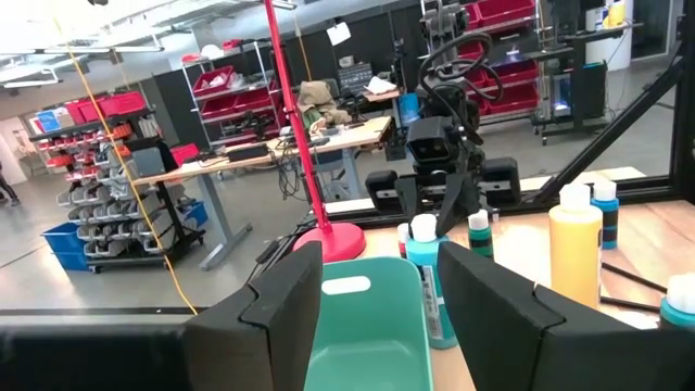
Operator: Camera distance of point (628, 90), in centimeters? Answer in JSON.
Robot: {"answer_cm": 371.8}
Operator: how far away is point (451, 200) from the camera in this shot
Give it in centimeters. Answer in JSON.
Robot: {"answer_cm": 39.8}
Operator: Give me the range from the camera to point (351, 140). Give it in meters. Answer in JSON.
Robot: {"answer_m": 2.116}
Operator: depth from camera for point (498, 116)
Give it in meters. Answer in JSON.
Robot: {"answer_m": 4.093}
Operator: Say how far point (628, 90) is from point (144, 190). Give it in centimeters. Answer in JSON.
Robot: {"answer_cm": 479.5}
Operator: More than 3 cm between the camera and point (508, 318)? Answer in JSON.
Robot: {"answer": true}
